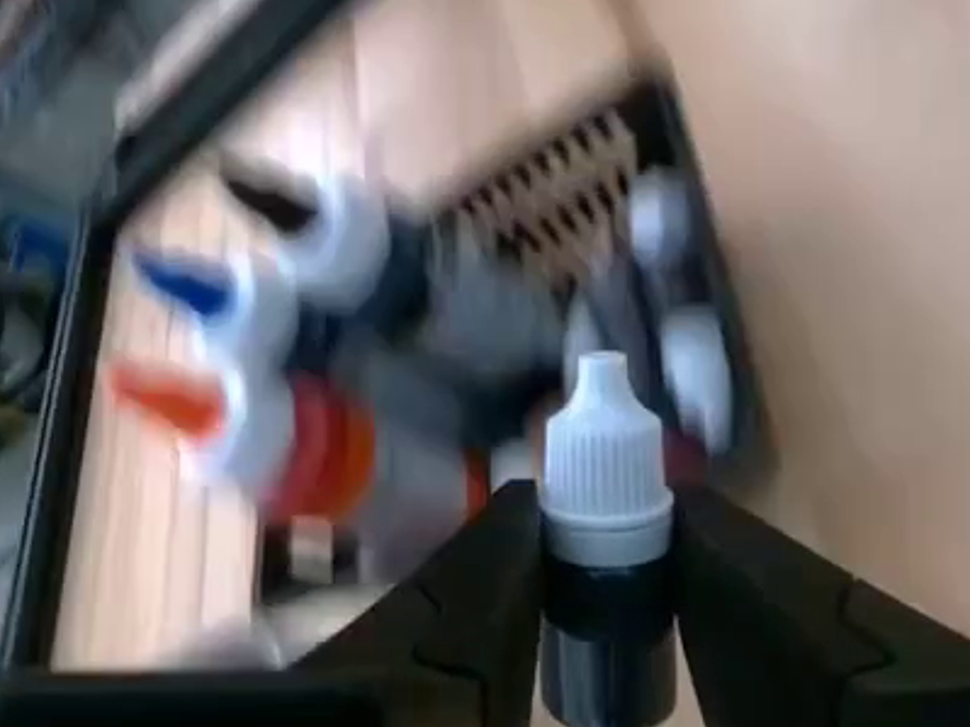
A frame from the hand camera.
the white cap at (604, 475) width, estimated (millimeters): 14
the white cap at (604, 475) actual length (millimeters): 26
